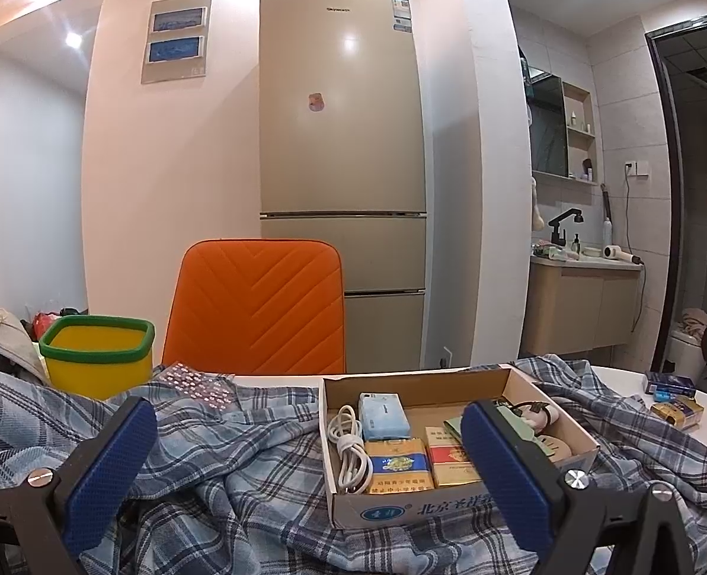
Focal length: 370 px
Q: which is nearer, the surface at column 157, row 376 or the surface at column 26, row 194
A: the surface at column 157, row 376
Q: depth of the surface at column 458, row 42
I need it in metres.
A: 1.202 m
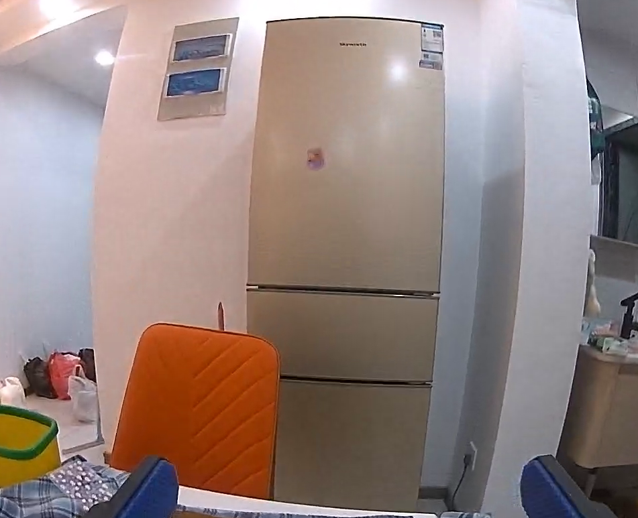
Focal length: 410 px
Q: which is nearer, the surface at column 612, row 133 or the surface at column 309, row 84
A: the surface at column 309, row 84
Q: depth of the surface at column 10, row 366
I need it in metres.
A: 2.374 m
